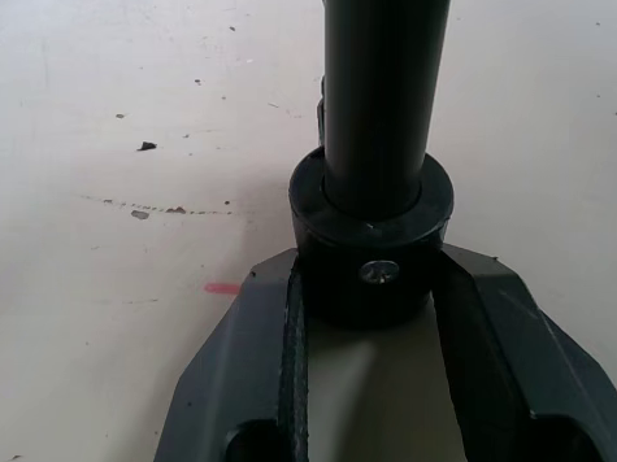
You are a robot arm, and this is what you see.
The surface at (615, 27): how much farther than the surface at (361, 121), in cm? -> 10.4
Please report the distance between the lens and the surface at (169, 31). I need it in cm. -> 17.1
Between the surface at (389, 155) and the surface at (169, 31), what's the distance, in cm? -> 12.6
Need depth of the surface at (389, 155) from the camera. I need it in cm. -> 7.3
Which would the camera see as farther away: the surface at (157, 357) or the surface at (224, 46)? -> surface at (224, 46)
